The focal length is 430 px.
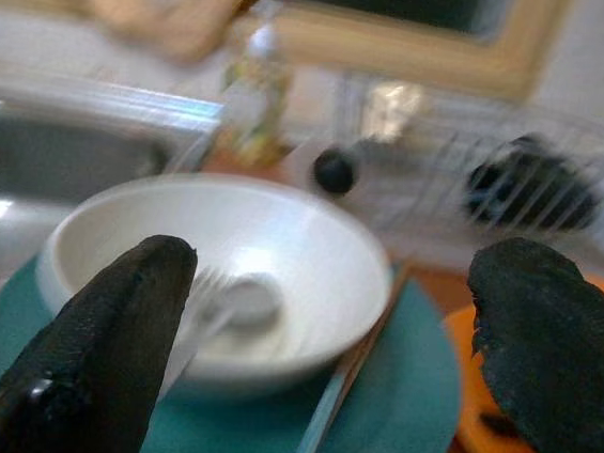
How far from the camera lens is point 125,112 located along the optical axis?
597 millimetres

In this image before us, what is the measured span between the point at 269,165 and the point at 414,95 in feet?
0.631

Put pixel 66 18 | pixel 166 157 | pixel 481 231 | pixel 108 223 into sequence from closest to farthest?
pixel 108 223 < pixel 481 231 < pixel 166 157 < pixel 66 18

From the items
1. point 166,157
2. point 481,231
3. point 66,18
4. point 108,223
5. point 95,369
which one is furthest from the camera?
point 66,18

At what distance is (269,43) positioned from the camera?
0.493m

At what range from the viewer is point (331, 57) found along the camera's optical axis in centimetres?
60.5

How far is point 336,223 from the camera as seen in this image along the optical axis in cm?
26.3

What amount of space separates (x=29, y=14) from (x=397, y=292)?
0.641 meters

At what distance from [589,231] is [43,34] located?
0.736 meters

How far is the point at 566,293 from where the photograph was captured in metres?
0.073

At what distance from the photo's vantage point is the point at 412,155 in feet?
1.758

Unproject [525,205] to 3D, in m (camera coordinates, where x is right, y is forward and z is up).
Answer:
(0.219, 0.421, 0.021)

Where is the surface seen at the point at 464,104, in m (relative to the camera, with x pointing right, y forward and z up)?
(0.238, 0.625, 0.180)

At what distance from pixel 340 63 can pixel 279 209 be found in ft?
1.310

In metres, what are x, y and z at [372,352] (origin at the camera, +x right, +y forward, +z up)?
(0.037, 0.231, -0.067)

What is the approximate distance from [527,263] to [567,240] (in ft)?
1.423

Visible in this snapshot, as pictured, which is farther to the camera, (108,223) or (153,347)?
(108,223)

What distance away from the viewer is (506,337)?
8.4 centimetres

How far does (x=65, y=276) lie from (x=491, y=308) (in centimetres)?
17.8

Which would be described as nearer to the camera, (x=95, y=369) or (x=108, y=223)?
(x=95, y=369)

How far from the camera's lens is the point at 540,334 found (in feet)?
0.248

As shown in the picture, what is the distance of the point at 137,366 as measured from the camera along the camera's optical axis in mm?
74

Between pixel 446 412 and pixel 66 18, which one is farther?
pixel 66 18
